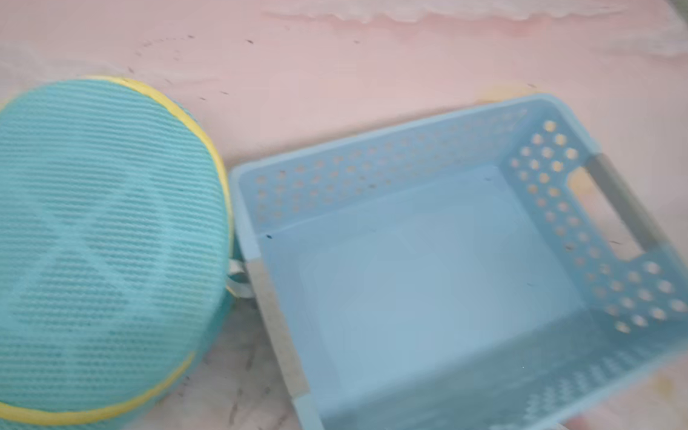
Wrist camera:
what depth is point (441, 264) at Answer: 36.6 cm
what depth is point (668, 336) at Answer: 31.4 cm
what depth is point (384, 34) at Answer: 51.0 cm
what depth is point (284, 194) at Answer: 31.3 cm
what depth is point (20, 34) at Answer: 39.6 cm
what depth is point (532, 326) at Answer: 35.6 cm
